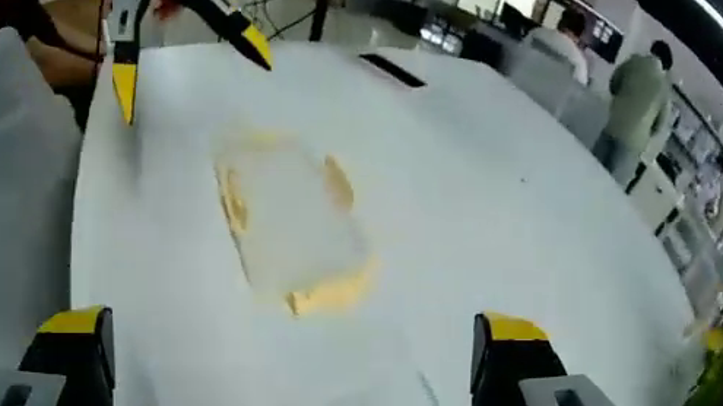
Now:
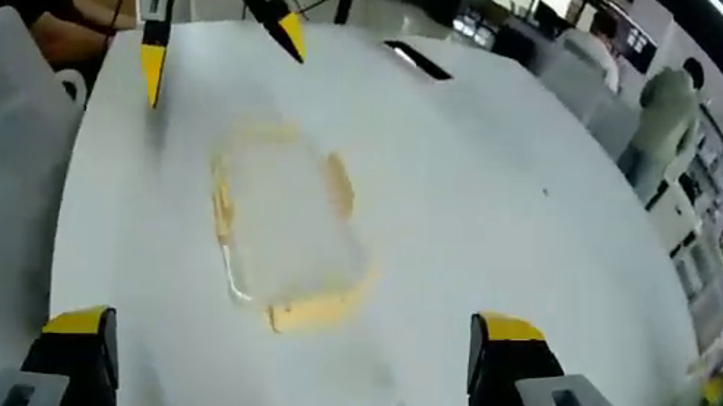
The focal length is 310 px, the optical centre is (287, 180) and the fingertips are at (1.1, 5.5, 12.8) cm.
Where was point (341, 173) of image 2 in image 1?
[339, 174]
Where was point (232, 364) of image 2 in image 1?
[259, 348]
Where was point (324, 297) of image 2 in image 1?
[337, 285]
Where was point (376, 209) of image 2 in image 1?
[374, 206]
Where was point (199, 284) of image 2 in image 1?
[218, 278]
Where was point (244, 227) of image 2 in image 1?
[258, 224]
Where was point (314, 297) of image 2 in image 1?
[327, 285]
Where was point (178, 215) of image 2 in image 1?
[187, 219]
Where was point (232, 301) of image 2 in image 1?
[252, 291]
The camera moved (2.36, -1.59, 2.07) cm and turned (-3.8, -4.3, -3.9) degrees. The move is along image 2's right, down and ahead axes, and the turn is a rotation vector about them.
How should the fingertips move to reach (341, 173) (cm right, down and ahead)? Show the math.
Match in image 1: (339, 174)
Lens distortion: small
Without the rotation = (339, 174) rotated by (3.8, 4.3, 3.9) degrees = (364, 158)
Shift in x = 364 − 341 = 23 px
Pixels from centre = 364 − 287 = 77 px
Depth = (focal length × move right − pixels from centre × move ahead) ÷ shift = (310 × 2.36 − 77 × 2.07) ÷ 23 = (731.6 − 159.39) ÷ 23 = 572.21 ÷ 23 = 24.9 cm
Right of the camera = (x − centre x) × depth ÷ focal length = (341 − 287) × 24.9 ÷ 310 = 4.3 cm
Down from the camera = (y − centre y) × depth ÷ focal length = (173 − 180) × 24.9 ÷ 310 = -0.6 cm
From the fingertips = (right, down, depth) − fingertips = (4.3, -0.6, 24.9) − (1.1, 5.5, 12.8) = (3.2, -6.1, 12.1) cm
Between the fingers? no
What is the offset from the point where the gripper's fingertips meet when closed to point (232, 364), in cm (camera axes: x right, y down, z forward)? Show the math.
Match in image 1: (259, 348)
Lens distortion: too large to triangulate
Depth by eye ≈ 17.1 cm
Right of the camera ≈ -3.5 cm
Down from the camera ≈ 11.8 cm
From the fingertips = (right, down, depth) − fingertips = (-3.5, 11.8, 17.1) − (1.1, 5.5, 12.8) = (-4.6, 6.3, 4.3) cm
Between the fingers? no
